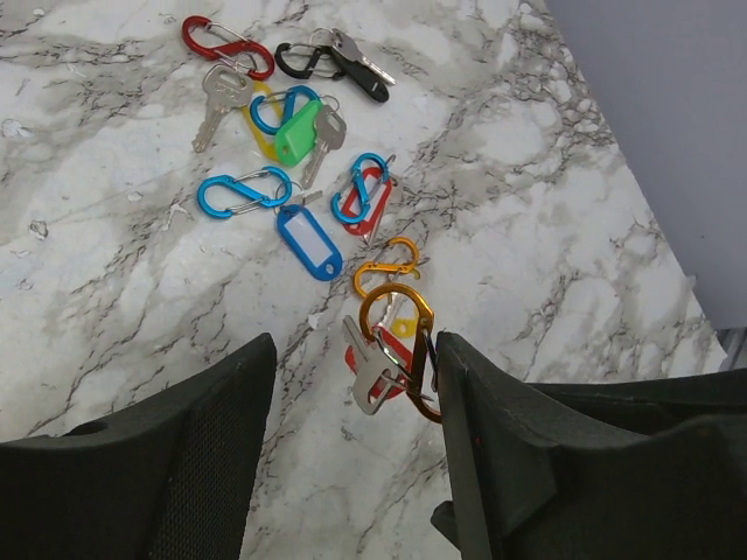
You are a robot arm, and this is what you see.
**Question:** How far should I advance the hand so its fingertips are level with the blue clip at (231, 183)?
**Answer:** 11.4 cm

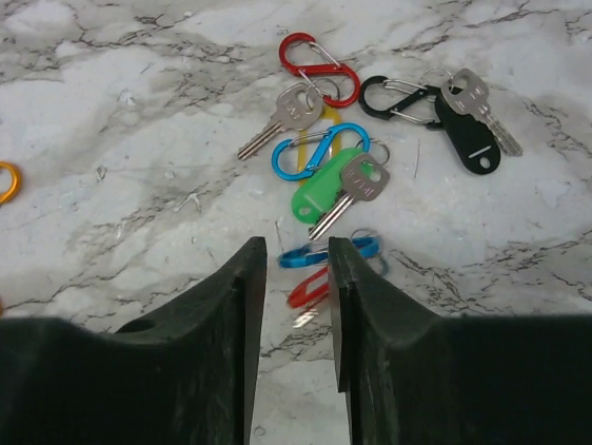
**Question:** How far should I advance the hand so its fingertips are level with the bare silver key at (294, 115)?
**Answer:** 9.3 cm

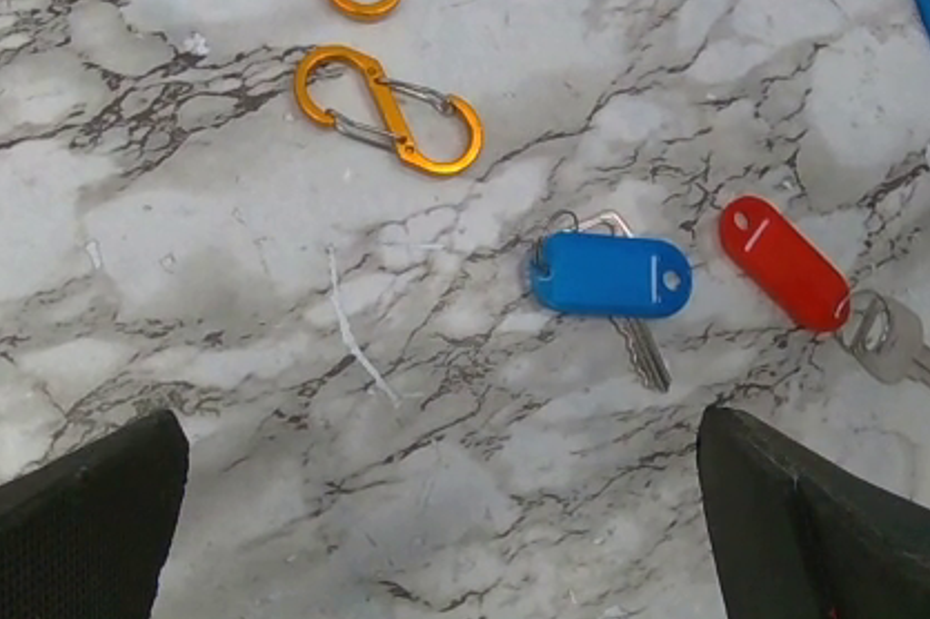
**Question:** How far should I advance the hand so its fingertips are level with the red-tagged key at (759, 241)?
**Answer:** 9.7 cm

